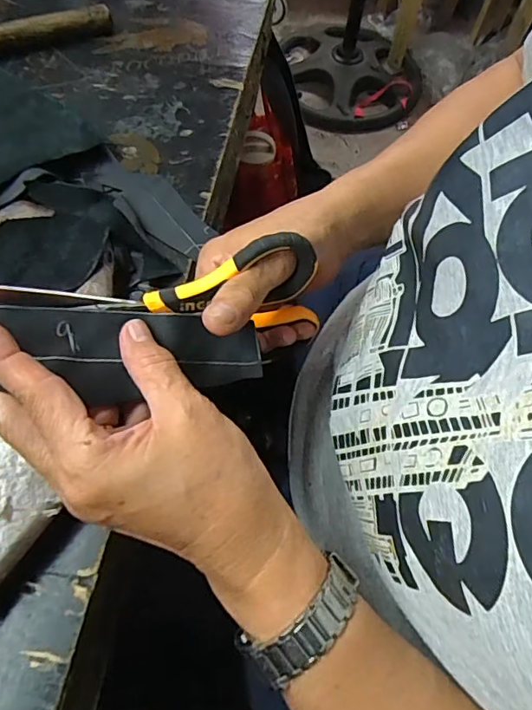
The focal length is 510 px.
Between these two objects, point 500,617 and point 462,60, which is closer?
point 500,617

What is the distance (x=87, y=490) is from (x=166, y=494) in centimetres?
3.1

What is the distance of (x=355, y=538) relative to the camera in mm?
310

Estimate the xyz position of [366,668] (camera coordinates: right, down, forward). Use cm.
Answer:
(4.1, 12.5, 22.6)

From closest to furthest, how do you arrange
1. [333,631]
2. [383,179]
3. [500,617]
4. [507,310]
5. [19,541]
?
[500,617], [507,310], [333,631], [19,541], [383,179]

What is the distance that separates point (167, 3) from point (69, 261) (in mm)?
334

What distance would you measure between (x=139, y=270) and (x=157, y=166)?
0.099 m

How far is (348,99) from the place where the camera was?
1411mm

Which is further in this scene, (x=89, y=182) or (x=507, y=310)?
(x=89, y=182)

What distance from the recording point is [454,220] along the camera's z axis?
22.4 cm

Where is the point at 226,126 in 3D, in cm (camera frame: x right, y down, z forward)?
(-3.3, -19.5, 40.7)

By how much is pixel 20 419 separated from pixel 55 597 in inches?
3.94

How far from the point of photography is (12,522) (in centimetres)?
26.6

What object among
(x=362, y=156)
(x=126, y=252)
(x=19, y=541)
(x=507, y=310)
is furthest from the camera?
(x=362, y=156)

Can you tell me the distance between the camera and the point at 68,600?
0.885ft

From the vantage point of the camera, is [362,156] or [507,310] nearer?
[507,310]

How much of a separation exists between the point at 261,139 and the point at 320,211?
503 millimetres

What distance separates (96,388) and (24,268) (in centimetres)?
12.6

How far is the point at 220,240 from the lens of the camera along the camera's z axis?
0.299 meters

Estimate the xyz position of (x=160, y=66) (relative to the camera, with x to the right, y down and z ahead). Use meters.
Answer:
(-0.097, -0.266, 0.435)

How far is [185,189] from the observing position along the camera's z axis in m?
0.381

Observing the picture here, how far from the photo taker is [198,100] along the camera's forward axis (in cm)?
42.0

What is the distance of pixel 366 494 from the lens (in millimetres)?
258
